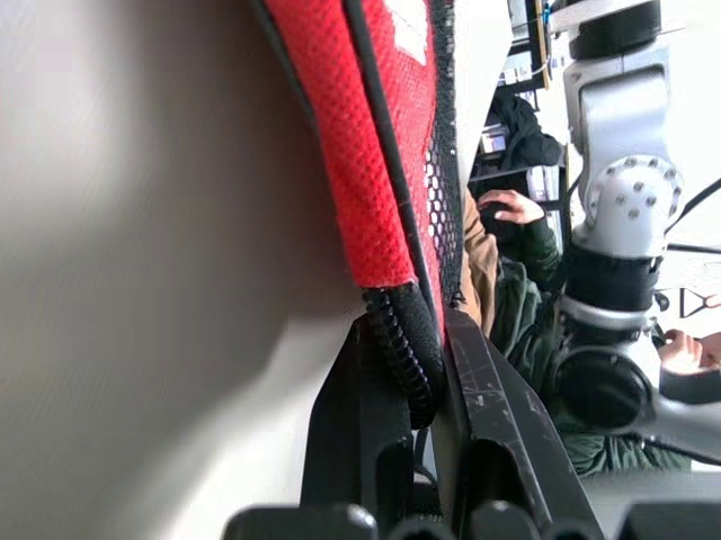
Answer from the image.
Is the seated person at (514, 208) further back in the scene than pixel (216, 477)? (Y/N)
Y
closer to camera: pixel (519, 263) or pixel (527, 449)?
pixel (527, 449)
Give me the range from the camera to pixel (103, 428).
0.09 meters
